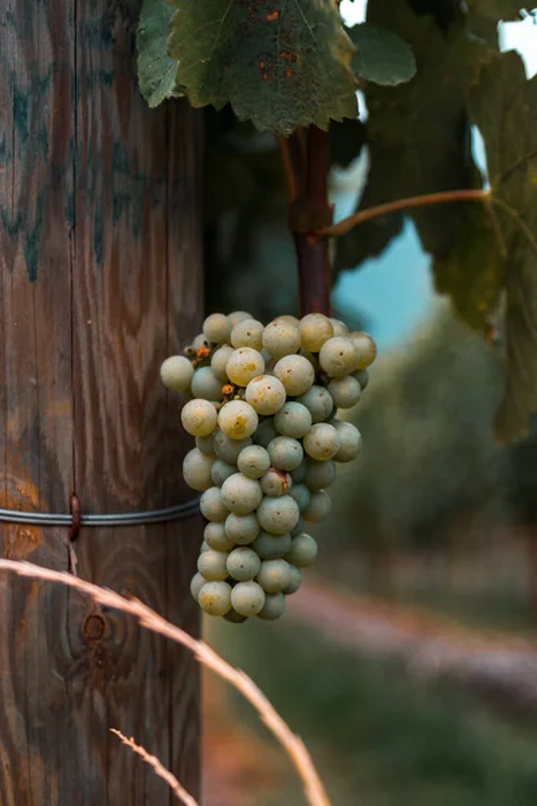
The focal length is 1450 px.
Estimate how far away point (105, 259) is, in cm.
63.5
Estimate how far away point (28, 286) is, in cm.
62.5
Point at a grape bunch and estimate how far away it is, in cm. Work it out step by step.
Pixel: (263, 449)
Edges: (239, 621), (285, 317)
Size in the image = sqrt((285 - 239)^2 + (621 - 317)^2) = 307 px
Physical size: about 12.7 cm
Distance = focal length * physical size / size in the image = 1450 * 12.7 / 307 = 60.0 cm
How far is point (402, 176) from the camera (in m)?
0.774
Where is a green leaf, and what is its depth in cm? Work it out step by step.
Pixel: (381, 55)
Edges: (351, 30), (410, 78)
Size in the image = sqrt((410 - 351)^2 + (78 - 30)^2) = 76 px
Physical size: about 3.4 cm
Distance = focal length * physical size / size in the image = 1450 * 3.4 / 76 = 64.9 cm
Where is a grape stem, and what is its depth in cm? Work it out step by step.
Pixel: (398, 208)
Edges: (310, 234), (489, 191)
Size in the image = sqrt((489 - 310)^2 + (234 - 191)^2) = 184 px
Physical size: about 8.8 cm
Distance = focal length * physical size / size in the image = 1450 * 8.8 / 184 = 69.3 cm
